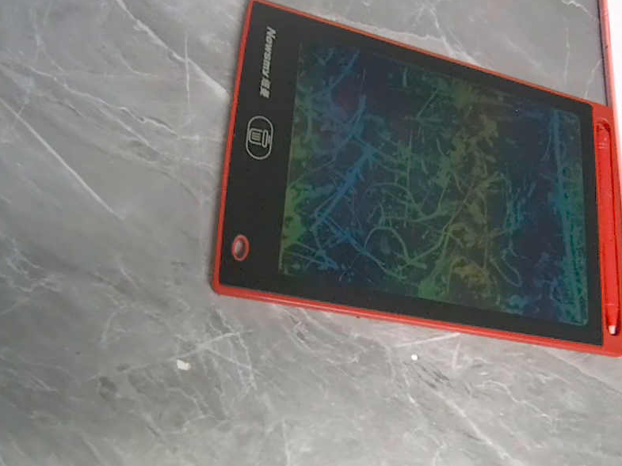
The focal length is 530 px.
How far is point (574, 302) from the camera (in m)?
0.287
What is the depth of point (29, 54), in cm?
23.1
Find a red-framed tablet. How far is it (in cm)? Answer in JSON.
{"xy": [421, 185], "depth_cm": 27.4}
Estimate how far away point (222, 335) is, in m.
0.232
